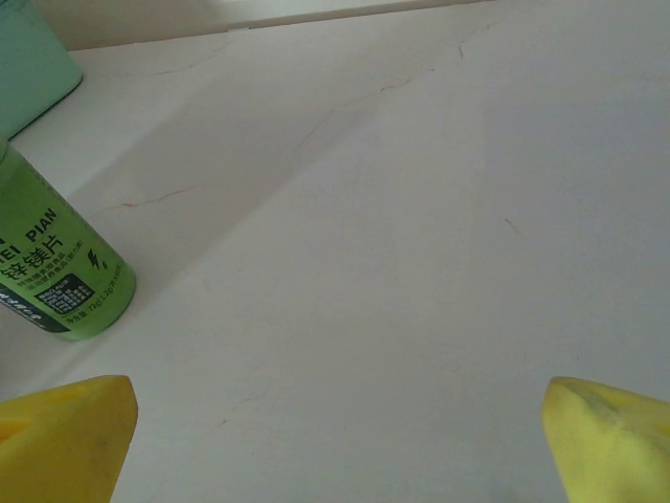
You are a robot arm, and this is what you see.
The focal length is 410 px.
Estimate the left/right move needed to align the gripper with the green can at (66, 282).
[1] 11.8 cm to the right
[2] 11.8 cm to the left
[2] 11.8 cm to the left
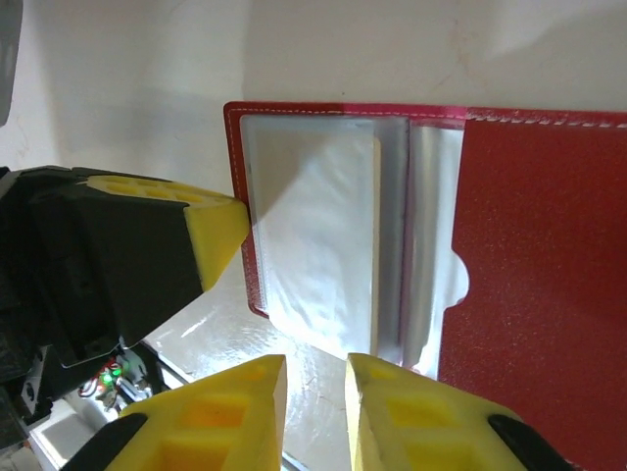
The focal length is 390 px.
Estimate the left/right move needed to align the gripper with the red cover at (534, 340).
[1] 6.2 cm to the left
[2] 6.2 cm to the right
[2] 6.2 cm to the right
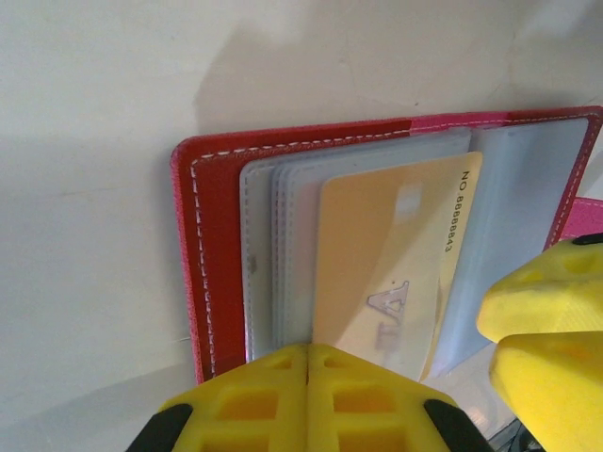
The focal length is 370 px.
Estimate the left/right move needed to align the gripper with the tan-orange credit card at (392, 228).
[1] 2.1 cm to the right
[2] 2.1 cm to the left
[1] 2.1 cm to the right
